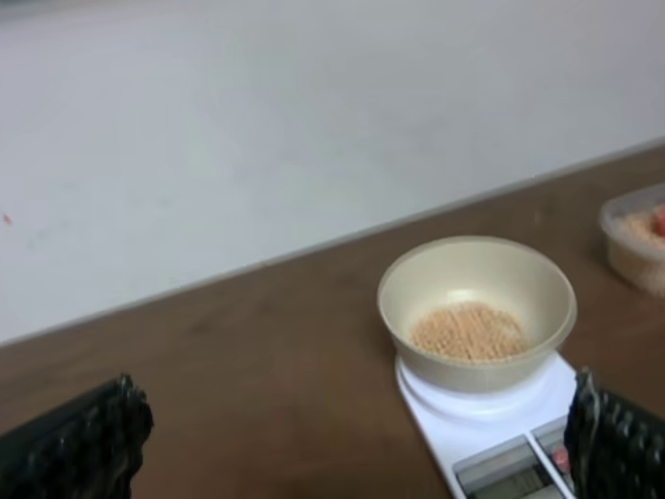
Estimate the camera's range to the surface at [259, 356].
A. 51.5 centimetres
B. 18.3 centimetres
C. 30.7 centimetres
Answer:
A.
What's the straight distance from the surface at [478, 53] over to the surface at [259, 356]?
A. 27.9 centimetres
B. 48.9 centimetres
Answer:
B.
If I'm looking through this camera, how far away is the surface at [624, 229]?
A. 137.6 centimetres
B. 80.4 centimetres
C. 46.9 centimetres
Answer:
C.
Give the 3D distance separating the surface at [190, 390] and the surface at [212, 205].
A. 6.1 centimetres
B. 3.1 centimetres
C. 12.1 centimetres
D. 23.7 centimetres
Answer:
D.
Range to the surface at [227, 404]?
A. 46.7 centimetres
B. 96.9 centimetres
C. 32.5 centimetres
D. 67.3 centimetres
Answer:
A.
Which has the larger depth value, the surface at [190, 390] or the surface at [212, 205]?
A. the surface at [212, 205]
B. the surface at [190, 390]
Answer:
A.
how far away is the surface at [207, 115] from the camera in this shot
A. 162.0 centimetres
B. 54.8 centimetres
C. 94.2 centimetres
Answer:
B.
